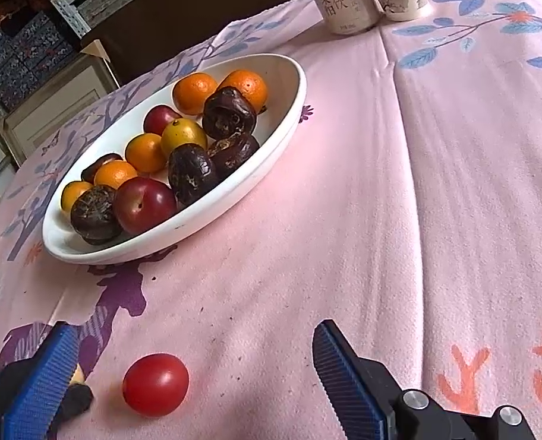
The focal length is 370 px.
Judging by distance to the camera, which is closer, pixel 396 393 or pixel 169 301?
pixel 396 393

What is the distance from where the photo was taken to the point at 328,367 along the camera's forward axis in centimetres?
10.3

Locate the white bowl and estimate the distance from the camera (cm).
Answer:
(289, 123), 21.4 cm

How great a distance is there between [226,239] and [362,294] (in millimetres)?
97

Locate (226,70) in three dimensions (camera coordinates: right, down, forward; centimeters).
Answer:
(-4.1, -15.5, 35.4)

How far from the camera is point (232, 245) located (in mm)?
215

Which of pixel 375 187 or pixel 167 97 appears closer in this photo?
pixel 375 187

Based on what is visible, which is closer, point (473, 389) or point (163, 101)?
point (473, 389)

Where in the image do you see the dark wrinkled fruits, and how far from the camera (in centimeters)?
[192, 174], 21.4 centimeters

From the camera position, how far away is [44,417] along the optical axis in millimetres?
72

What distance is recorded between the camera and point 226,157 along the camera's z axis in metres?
0.227

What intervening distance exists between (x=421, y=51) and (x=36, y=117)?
1.456 m

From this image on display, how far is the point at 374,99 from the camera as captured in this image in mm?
252

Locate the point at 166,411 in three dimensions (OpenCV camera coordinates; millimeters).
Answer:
(-44, 87, 143)

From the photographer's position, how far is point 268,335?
163 mm

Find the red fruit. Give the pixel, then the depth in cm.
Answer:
(156, 385), 14.1 cm

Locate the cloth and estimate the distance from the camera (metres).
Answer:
[460, 210], 0.159 metres

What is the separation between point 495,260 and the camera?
0.440 ft

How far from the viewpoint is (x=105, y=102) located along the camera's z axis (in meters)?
0.601

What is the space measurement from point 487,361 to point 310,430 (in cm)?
7.1

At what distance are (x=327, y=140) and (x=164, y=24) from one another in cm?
109.7
